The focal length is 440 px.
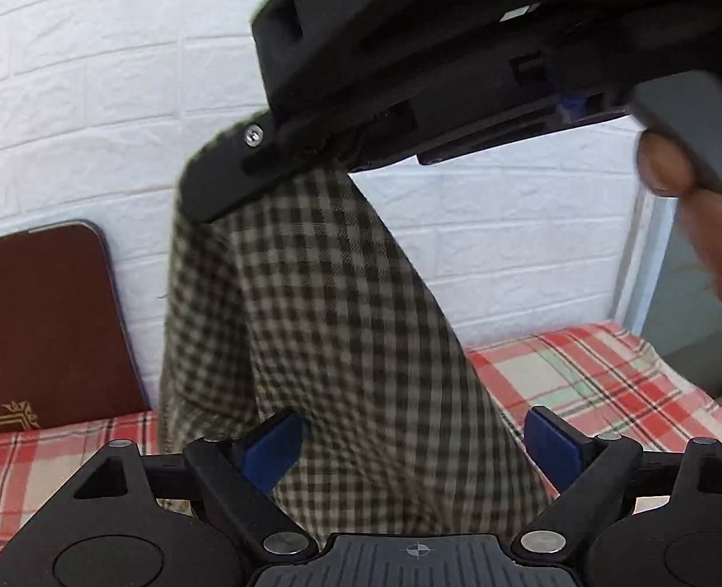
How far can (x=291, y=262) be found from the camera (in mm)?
132

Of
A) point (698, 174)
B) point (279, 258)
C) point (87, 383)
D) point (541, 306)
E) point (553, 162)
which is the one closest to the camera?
point (698, 174)

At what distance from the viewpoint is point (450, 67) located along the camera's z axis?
89mm

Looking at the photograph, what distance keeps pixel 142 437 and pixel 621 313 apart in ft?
2.698

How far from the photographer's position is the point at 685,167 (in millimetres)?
73

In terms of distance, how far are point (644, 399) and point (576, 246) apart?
27.6 cm

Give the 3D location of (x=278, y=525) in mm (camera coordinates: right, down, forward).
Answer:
(-15, 39, 65)

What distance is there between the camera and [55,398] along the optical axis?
471 millimetres

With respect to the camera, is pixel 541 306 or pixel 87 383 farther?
pixel 541 306

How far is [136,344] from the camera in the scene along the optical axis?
50.1cm

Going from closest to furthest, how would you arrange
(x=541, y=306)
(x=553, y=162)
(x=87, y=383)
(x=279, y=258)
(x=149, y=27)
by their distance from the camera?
(x=279, y=258), (x=149, y=27), (x=87, y=383), (x=553, y=162), (x=541, y=306)

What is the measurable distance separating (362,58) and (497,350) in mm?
561

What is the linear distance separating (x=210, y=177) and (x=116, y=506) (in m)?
0.098

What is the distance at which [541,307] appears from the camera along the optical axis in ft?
2.207

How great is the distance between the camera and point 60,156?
388 millimetres

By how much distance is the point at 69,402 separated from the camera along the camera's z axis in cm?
47.9

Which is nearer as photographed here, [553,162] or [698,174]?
[698,174]

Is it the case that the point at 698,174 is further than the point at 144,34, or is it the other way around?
the point at 144,34

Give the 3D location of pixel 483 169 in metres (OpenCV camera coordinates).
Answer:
(0.160, -0.167, 0.544)

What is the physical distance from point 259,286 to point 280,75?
0.068 metres

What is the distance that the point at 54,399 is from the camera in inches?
18.54

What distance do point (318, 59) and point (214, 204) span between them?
6.4 centimetres

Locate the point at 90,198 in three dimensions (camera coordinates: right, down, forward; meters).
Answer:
(-0.311, -0.109, 0.419)
